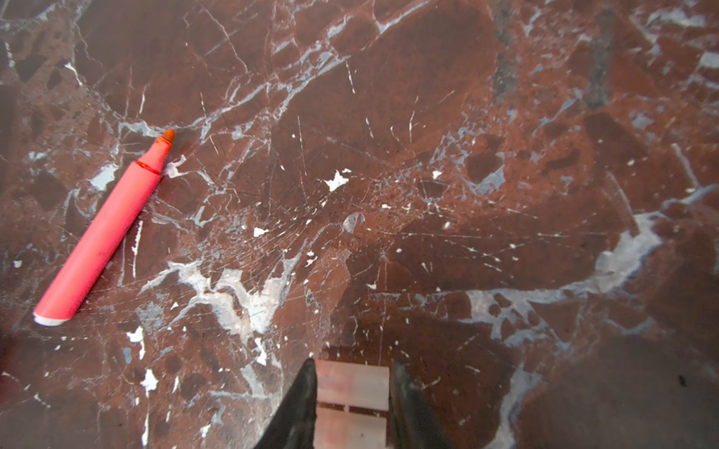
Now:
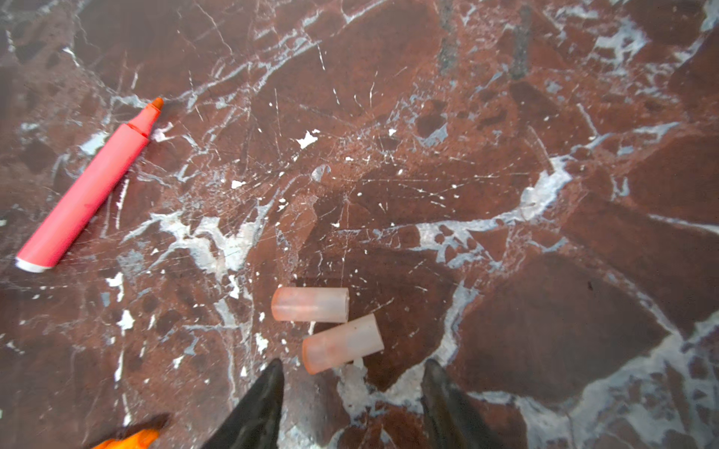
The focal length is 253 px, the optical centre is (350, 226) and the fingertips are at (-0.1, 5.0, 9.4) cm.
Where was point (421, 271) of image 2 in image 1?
[472, 347]
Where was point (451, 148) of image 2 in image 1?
[509, 197]
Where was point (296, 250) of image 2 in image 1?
[328, 314]
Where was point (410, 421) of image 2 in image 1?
out of view
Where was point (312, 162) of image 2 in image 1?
[343, 209]
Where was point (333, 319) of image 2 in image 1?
[374, 405]
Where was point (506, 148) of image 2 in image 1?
[578, 200]
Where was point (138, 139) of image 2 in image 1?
[149, 178]
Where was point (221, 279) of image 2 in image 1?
[247, 342]
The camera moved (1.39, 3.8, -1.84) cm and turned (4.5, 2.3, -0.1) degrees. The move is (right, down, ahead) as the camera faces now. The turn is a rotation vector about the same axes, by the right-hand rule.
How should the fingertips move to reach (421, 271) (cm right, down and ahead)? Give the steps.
Match in image 1: (472, 347)
Lens distortion: small
Without the rotation = (472, 347) rotated by (-4.5, -2.3, 0.1) degrees = (464, 370)
Disparity in y = 370 - 271 = 99 px
Pixels from centre = 370 - 226 = 144 px
Depth = (focal length · move down - pixels from centre · move ahead) / disparity = (253 · 3.8 - 144 · (-1.84)) / 99 = (961.4 - (-264.96)) / 99 = 1226.36 / 99 = 12.4 cm
Right of the camera = (x - centre x) · depth / focal length = (421 - 350) · 12.4 / 253 = 3.5 cm
Down from the camera = (y - centre y) · depth / focal length = (271 - 226) · 12.4 / 253 = 2.2 cm
Offset = (right, down, depth) - fingertips = (3.5, 2.2, 12.4) - (-0.1, 5.0, 9.4) = (3.6, -2.8, 3.0) cm
Between the fingers? no
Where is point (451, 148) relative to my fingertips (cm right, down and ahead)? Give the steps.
Match in image 1: (509, 197)
Lens distortion: small
Without the rotation = (509, 197) rotated by (-4.5, -2.3, 0.1) degrees = (494, 218)
Disparity in y = 218 - 148 = 70 px
Pixels from centre = 218 - 226 = -8 px
Depth = (focal length · move down - pixels from centre · move ahead) / disparity = (253 · 3.8 - (-8) · (-1.84)) / 70 = (961.4 - 14.72) / 70 = 946.68 / 70 = 13.5 cm
Right of the camera ≈ 5.4 cm
Down from the camera ≈ -3.9 cm
Offset = (right, down, depth) - fingertips = (5.4, -3.9, 13.5) - (-0.1, 5.0, 9.4) = (5.5, -8.9, 4.1) cm
Between the fingers? no
